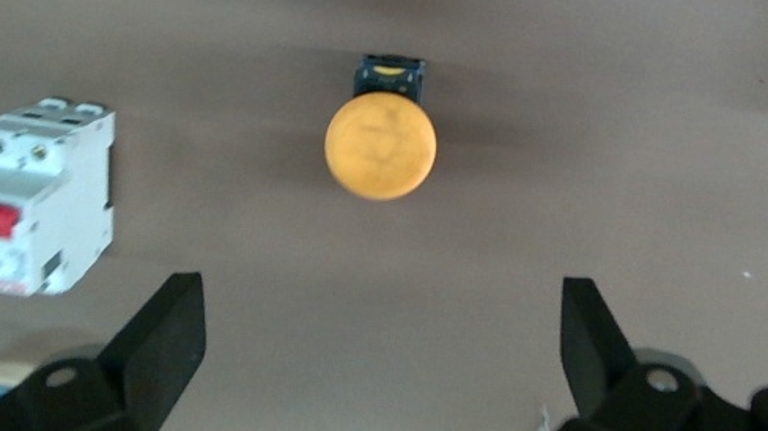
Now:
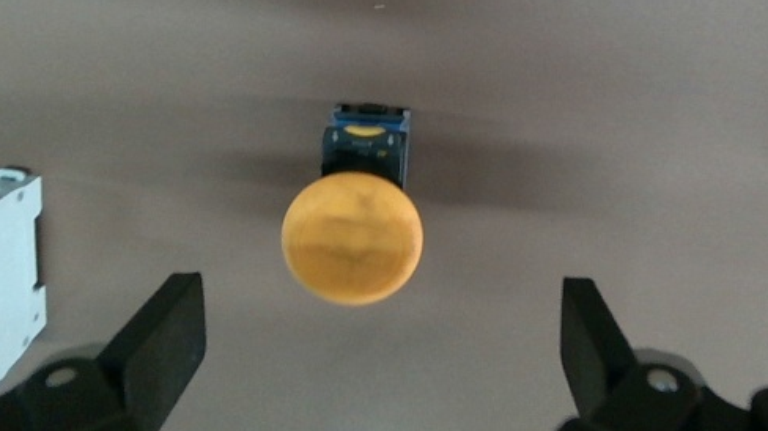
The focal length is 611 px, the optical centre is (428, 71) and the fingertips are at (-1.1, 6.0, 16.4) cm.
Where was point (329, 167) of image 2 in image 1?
[362, 93]
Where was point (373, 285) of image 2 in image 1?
[396, 181]
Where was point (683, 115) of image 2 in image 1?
[653, 71]
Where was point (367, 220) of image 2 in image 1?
[393, 129]
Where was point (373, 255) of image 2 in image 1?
[397, 157]
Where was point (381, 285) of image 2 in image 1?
[403, 182]
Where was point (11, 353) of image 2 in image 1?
[87, 258]
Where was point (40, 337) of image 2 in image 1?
[107, 251]
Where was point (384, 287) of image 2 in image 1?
[405, 183]
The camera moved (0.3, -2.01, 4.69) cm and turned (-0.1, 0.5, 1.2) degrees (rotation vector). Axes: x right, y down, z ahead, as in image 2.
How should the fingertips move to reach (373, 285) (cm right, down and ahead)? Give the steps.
Same point in image 1: (396, 181)
Lens distortion: small
Corrected for the turn = (396, 181) rotated by (0.1, -0.5, -1.2) degrees = (393, 181)
Disparity in y = 181 - 285 = -104 px
Pixels from centre = 181 - 71 = 110 px
Depth = (focal length * move down - pixels from centre * move ahead) / disparity = (611 * (-2.01) - 110 * 4.69) / (-104) = (-1228.11 - 515.9) / (-104) = -1744.01 / (-104) = 16.8 cm
Right of the camera = (x - centre x) * depth / focal length = (373 - 428) * 16.8 / 611 = -1.5 cm
Down from the camera = (y - centre y) * depth / focal length = (285 - 71) * 16.8 / 611 = 5.9 cm
Offset = (right, down, depth) - fingertips = (-1.5, 5.9, 16.8) - (-1.1, 6.0, 16.4) = (-0.4, -0.1, 0.4) cm
Between the fingers? yes
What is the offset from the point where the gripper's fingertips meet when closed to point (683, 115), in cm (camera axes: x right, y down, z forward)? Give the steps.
Same point in image 1: (653, 71)
Lens distortion: small
Corrected for the turn = (653, 71) rotated by (0.1, -0.5, -1.2) degrees = (647, 65)
Disparity in y = 65 - 115 = -50 px
Pixels from centre = 65 - 71 = -6 px
Depth = (focal length * move down - pixels from centre * move ahead) / disparity = (611 * (-2.01) - (-6) * 4.69) / (-50) = (-1228.11 - (-28.14)) / (-50) = -1199.97 / (-50) = 24.0 cm
Right of the camera = (x - centre x) * depth / focal length = (683 - 428) * 24.0 / 611 = 10.0 cm
Down from the camera = (y - centre y) * depth / focal length = (115 - 71) * 24.0 / 611 = 1.7 cm
Offset = (right, down, depth) - fingertips = (10.0, 1.7, 24.0) - (-1.1, 6.0, 16.4) = (11.1, -4.3, 7.6) cm
Between the fingers? no
